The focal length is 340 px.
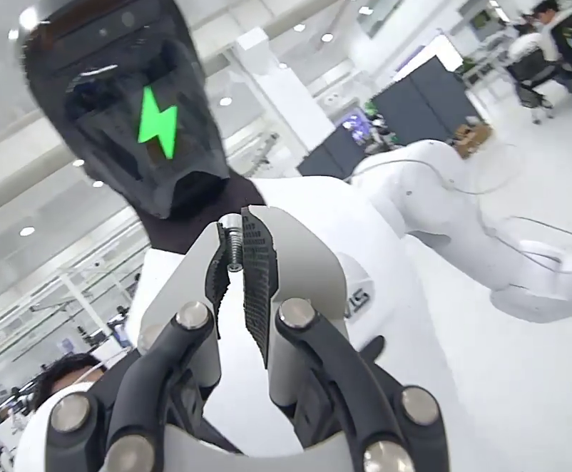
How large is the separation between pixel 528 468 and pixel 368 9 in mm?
7262

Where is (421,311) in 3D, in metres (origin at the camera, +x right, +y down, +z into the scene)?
(0.126, 0.072, 0.331)

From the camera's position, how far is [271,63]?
4894 millimetres

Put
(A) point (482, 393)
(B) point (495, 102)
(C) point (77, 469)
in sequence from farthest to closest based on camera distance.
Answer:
(B) point (495, 102) → (A) point (482, 393) → (C) point (77, 469)

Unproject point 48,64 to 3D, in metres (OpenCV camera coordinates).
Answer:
(-0.188, -0.135, 0.249)

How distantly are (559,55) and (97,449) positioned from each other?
14.232 feet

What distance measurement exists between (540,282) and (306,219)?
1.262 ft

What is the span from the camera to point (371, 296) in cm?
29.7

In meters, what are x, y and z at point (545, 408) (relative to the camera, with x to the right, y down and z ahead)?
(0.933, 0.626, 1.236)

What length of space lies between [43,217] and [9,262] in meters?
0.939

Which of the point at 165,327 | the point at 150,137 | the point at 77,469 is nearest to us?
the point at 77,469

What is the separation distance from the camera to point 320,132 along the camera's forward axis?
15.976 ft

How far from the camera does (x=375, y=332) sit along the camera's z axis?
300mm

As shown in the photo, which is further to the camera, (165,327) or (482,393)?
(482,393)

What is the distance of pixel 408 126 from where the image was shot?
3829 millimetres

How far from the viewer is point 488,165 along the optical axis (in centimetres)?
363.5

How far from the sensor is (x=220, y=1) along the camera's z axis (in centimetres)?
478.3

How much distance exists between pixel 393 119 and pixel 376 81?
2.924 meters

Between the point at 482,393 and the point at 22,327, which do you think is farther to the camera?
the point at 22,327

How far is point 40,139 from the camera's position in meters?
4.082

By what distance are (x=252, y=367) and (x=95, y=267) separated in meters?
6.063

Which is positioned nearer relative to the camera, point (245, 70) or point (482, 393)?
point (482, 393)

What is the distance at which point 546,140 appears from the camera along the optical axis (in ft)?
10.698
